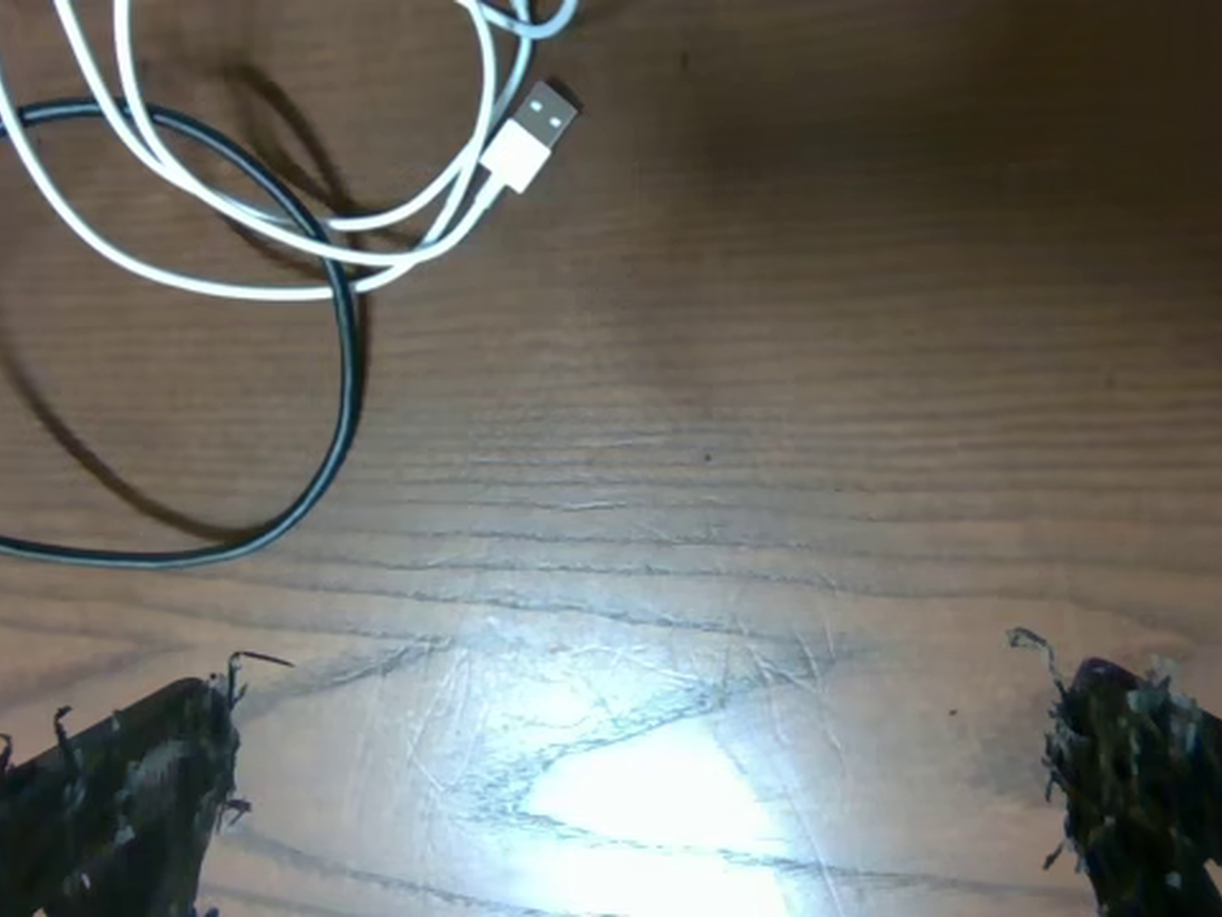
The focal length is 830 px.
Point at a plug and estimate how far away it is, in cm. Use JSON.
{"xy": [515, 156], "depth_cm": 21.1}
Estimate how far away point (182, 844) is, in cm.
8.2
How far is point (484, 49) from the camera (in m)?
0.205
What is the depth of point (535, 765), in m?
0.231
